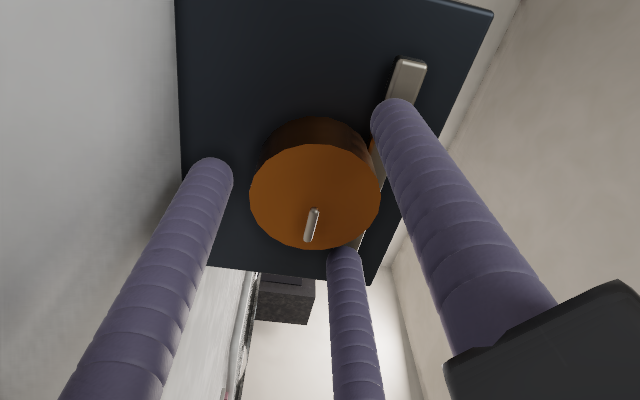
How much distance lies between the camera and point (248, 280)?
74.9cm

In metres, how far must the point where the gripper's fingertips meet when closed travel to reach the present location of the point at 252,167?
0.03

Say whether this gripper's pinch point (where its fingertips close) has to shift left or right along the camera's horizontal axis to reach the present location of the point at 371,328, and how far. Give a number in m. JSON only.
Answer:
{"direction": "right", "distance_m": 0.021}

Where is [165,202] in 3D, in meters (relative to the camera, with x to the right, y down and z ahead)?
(-0.064, 0.001, 0.137)

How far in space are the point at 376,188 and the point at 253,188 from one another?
0.155 ft

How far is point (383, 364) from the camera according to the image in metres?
3.79

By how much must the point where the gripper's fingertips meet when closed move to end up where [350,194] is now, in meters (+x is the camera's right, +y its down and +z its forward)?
(0.014, 0.004, -0.012)

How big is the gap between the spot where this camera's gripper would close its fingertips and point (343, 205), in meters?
0.02

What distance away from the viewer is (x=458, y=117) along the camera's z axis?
3673mm

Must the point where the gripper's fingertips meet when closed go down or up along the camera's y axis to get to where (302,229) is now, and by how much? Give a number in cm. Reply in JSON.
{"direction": "down", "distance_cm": 1.9}

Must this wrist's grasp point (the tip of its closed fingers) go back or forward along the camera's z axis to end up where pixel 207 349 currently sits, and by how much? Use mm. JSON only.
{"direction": "forward", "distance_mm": 205}

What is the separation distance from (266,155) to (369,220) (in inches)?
1.94

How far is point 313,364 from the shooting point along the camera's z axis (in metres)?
3.62

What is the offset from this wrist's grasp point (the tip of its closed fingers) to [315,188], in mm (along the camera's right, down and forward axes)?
(0, 2, -14)

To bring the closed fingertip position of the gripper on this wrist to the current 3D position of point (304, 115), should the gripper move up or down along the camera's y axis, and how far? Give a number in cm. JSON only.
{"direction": "up", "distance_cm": 2.8}

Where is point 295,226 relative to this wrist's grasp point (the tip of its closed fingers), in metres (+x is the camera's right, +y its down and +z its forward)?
(-0.008, 0.018, -0.003)

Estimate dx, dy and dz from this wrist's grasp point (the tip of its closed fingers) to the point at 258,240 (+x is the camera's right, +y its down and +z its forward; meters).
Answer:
(-0.031, 0.028, 0.036)

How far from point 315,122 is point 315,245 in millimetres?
52

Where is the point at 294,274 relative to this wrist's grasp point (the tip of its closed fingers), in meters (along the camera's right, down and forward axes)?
(-0.013, 0.050, 0.052)

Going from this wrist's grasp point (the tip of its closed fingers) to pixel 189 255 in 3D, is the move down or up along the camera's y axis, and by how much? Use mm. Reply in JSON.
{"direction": "down", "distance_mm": 21}
